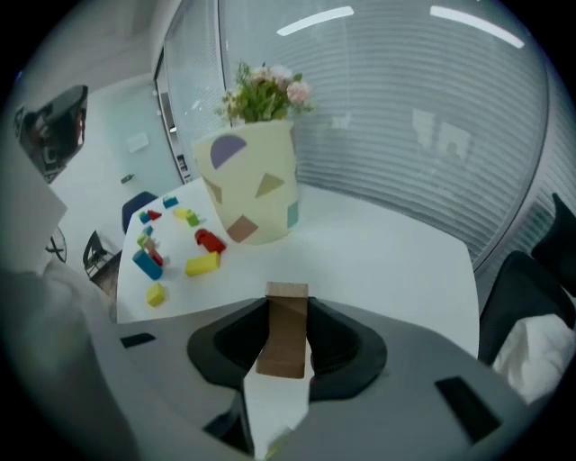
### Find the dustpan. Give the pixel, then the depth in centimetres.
Dustpan not visible

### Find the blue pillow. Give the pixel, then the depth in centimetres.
Not in this picture

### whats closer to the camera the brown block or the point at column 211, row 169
brown block

